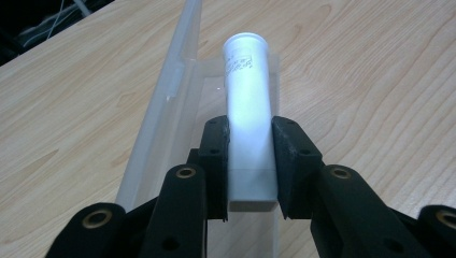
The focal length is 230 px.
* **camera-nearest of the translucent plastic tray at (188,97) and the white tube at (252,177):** The white tube.
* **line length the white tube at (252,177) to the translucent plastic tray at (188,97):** 12.2 cm.
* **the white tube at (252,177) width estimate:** 1.8 cm.
